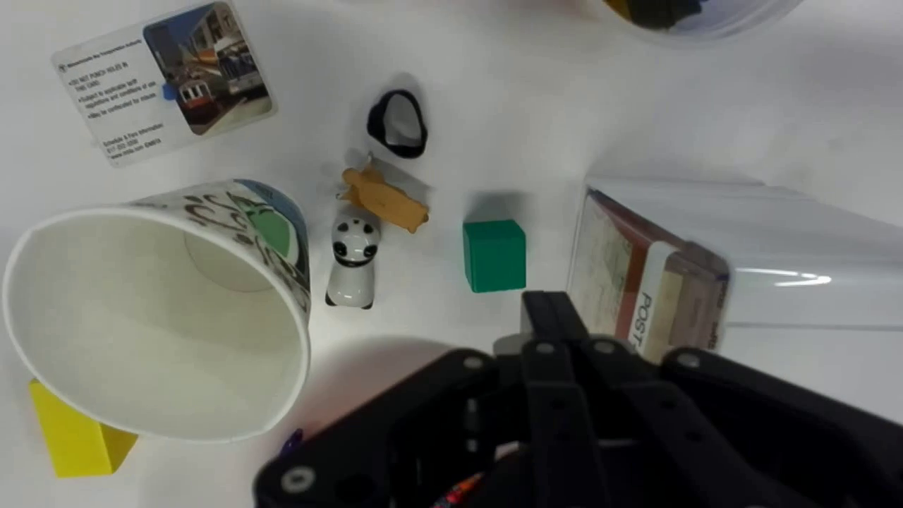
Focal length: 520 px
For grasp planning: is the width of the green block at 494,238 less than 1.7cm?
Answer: no
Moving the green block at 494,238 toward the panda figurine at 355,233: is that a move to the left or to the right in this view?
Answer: left
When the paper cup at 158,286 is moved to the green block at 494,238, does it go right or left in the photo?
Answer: right
